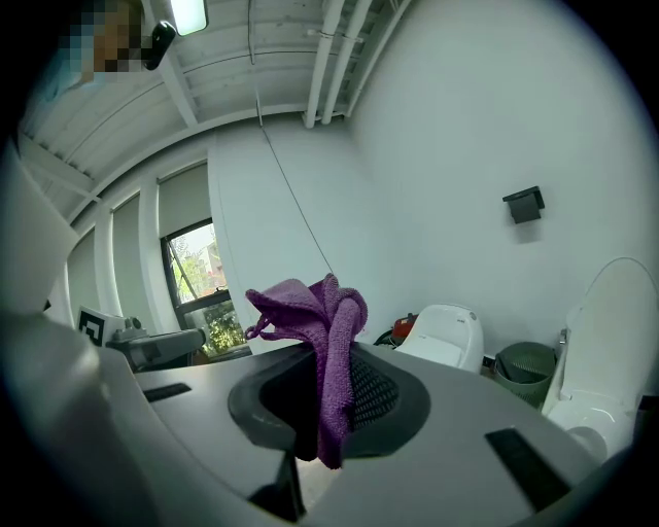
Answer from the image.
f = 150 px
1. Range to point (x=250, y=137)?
49 inches
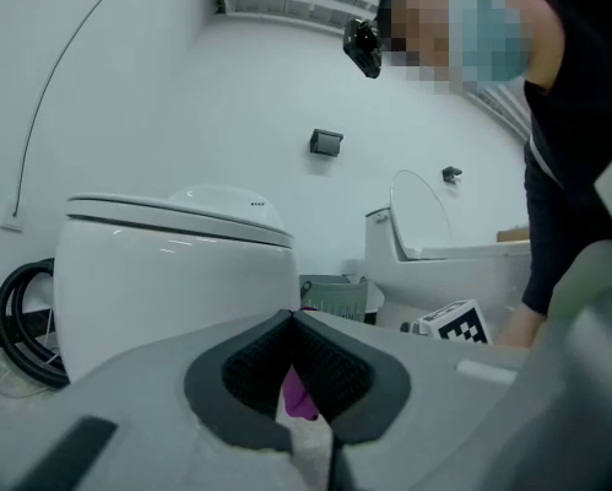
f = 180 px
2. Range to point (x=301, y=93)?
40 inches
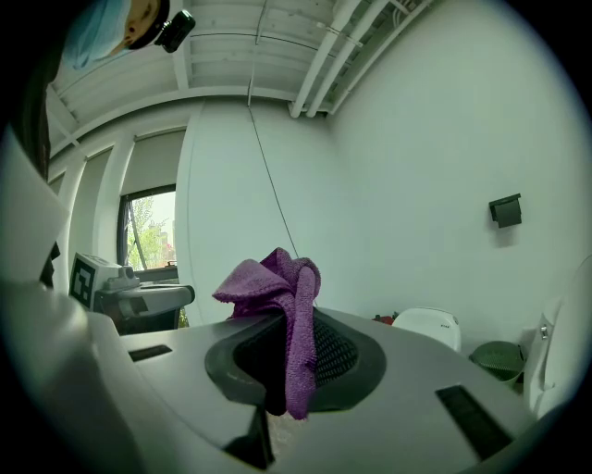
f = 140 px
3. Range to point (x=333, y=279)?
43 inches
